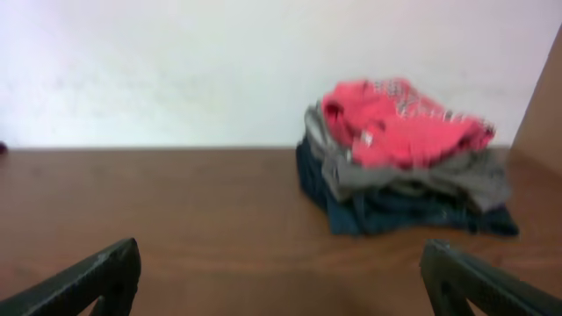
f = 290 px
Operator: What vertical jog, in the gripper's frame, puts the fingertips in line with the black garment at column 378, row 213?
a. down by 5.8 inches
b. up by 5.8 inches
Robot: a
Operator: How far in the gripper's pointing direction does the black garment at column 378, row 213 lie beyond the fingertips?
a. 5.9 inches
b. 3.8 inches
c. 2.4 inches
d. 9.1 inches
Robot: d
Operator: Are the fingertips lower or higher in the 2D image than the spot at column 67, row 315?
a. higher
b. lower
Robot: a
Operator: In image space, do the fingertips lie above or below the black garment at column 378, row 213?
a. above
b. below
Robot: b
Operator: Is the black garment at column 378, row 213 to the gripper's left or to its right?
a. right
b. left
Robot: a
